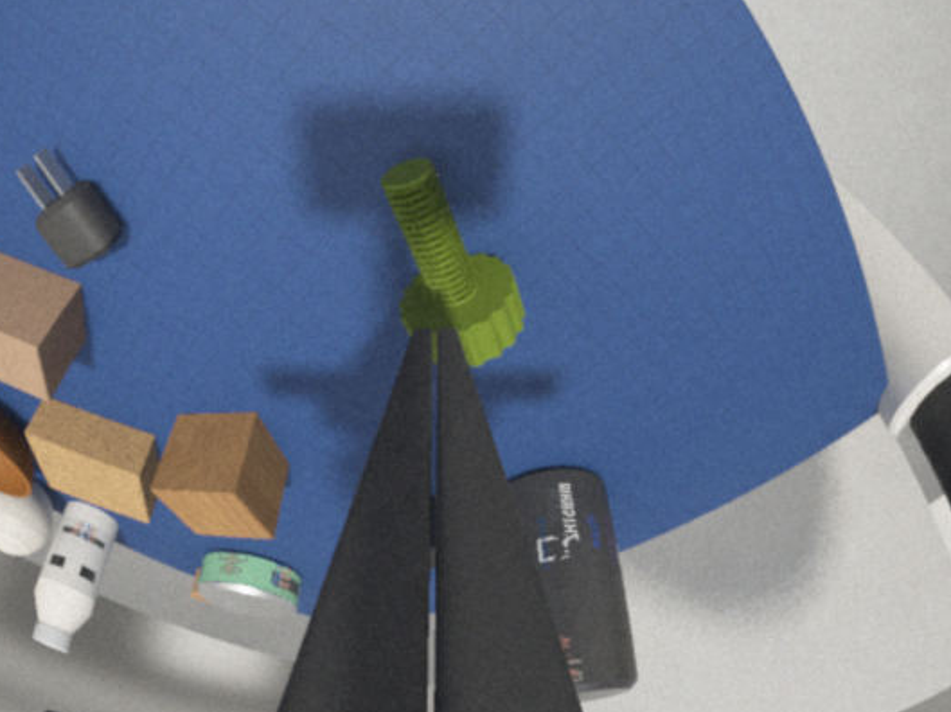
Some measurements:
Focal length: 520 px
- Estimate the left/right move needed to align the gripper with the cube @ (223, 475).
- left 3.6 inches
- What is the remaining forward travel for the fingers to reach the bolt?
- 1.4 inches
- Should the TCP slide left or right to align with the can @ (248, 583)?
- left
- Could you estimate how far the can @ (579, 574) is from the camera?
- 8.3 inches
